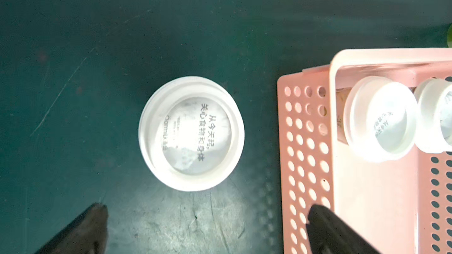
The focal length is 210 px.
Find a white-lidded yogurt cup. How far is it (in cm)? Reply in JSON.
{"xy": [191, 133], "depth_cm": 14.6}
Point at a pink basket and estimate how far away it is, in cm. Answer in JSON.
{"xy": [425, 205], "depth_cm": 30.3}
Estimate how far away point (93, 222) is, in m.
0.089
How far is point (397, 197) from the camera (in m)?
0.298
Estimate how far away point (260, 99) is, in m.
0.235
